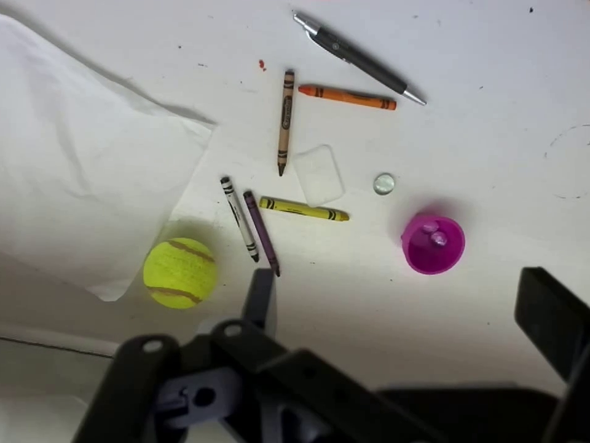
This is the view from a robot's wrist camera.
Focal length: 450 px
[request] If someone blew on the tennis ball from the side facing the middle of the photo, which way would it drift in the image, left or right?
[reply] left
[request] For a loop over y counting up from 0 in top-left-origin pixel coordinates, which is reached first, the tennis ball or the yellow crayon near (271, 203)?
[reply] the yellow crayon
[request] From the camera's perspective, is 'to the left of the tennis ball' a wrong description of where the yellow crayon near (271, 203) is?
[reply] yes
